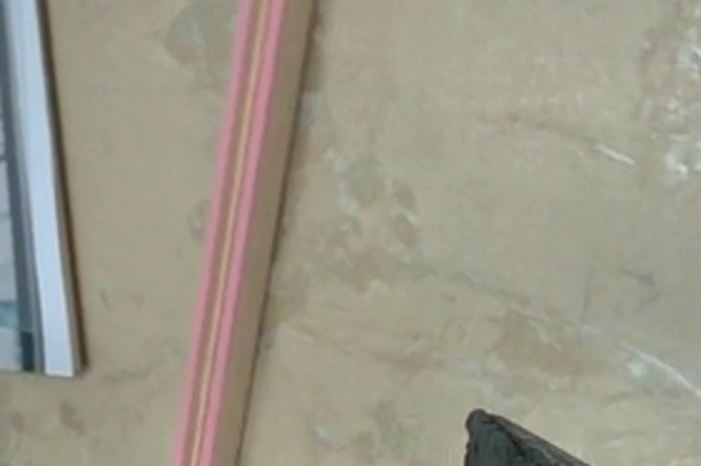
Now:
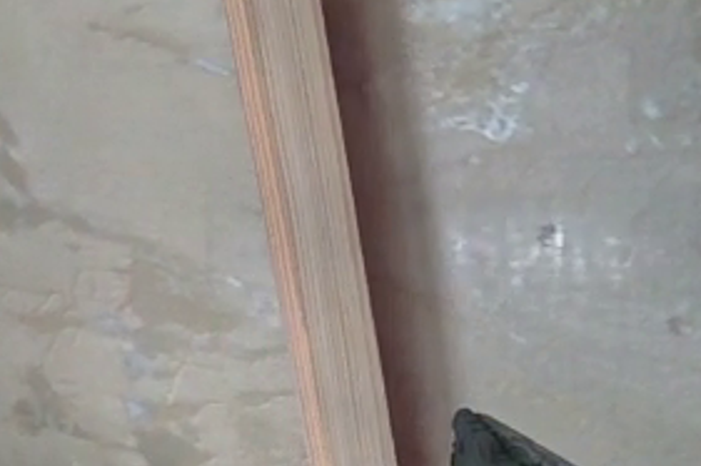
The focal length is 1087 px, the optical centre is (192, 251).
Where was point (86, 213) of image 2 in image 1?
[469, 270]
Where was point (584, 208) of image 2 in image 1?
out of view
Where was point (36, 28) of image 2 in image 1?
[457, 117]
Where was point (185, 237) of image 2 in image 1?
[564, 295]
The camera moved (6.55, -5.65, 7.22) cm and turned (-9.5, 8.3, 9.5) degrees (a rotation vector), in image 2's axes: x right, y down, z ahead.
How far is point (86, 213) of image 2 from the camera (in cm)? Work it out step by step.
Match in image 1: (469, 270)
Lens distortion: small
With the camera's turn undone = (469, 270) rotated by (9.5, -8.3, -9.5) degrees = (294, 58)
Disparity in x = 294 - 86 = 208 px
Pixels from centre = 294 - 192 = 102 px
Depth = (focal length * move right - pixels from centre * move ahead) / disparity = (1087 * 6.55 - 102 * 7.22) / 208 = (7119.85 - 736.44) / 208 = 6383.41 / 208 = 30.7 cm
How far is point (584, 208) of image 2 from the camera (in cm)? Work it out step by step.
Match in image 1: out of view, so can't triangulate
Depth ≈ 21.1 cm
